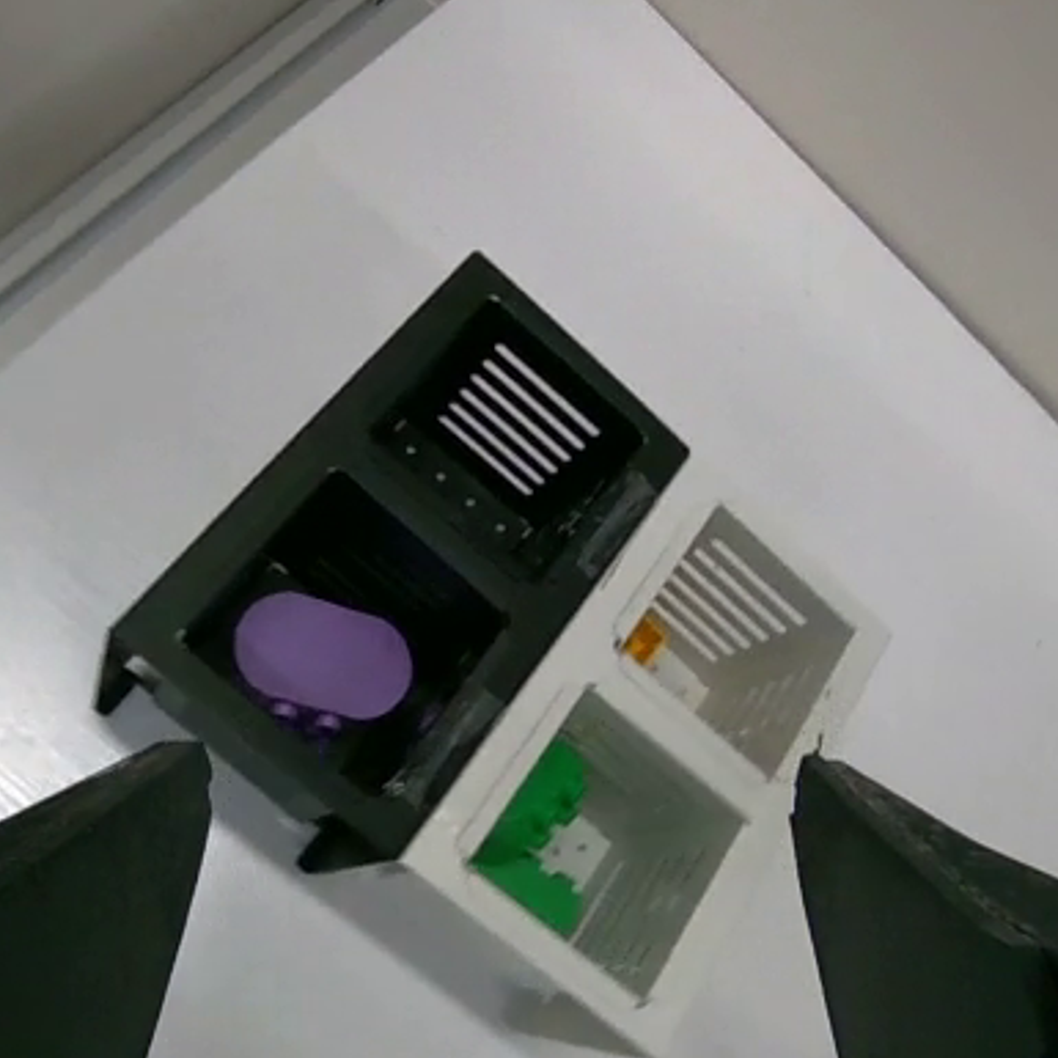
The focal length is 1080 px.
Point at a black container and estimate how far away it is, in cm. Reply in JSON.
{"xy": [474, 430], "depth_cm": 45.0}
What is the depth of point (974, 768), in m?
0.593
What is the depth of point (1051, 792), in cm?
61.3
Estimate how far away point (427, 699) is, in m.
0.375
